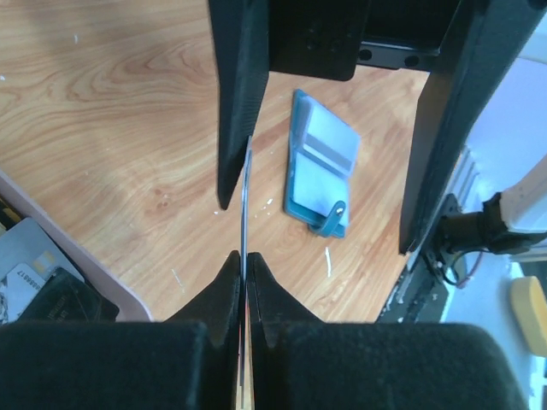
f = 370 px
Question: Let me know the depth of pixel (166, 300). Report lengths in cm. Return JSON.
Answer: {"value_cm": 27.9}

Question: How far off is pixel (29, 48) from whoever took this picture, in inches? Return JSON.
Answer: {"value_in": 9.5}

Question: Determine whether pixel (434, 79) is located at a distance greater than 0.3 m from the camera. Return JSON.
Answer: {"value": false}

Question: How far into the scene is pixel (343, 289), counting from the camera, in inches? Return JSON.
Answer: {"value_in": 17.3}

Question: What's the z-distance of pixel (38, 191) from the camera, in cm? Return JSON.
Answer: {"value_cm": 23.0}

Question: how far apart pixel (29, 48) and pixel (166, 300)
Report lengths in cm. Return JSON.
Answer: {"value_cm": 20.4}

